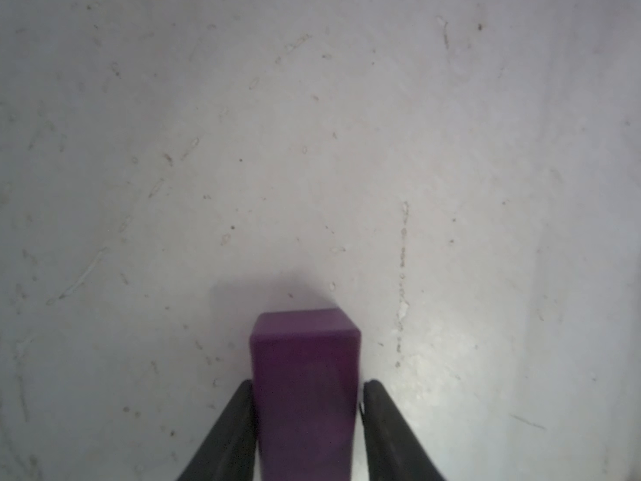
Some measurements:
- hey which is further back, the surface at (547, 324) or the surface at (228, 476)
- The surface at (547, 324)
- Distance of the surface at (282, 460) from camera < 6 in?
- Yes
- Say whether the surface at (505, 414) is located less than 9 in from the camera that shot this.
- Yes
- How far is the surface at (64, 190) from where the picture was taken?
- 3.7 in
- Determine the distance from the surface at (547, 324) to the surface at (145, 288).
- 5.7 in
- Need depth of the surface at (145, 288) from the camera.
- 3.8 in
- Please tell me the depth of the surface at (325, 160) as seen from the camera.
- 4.0 in
